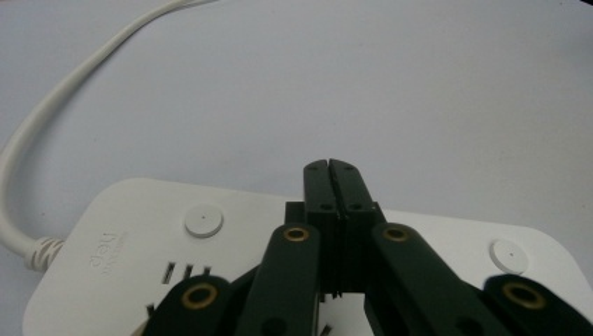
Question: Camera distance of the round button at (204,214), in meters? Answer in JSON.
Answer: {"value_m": 0.120}

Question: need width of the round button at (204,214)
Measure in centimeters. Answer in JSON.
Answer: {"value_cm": 1.4}

